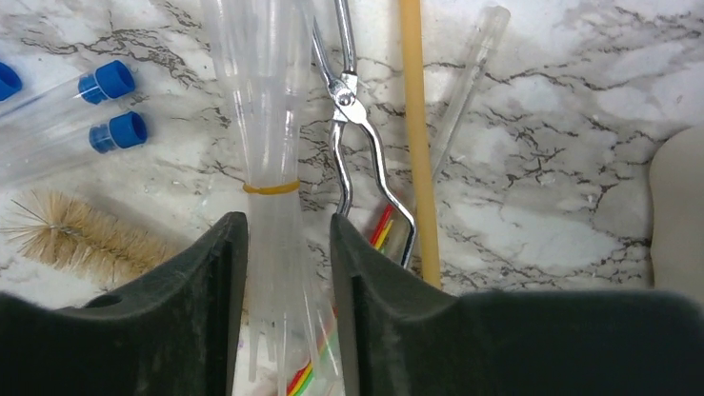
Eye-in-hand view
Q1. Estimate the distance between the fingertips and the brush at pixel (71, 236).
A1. About 8.5cm

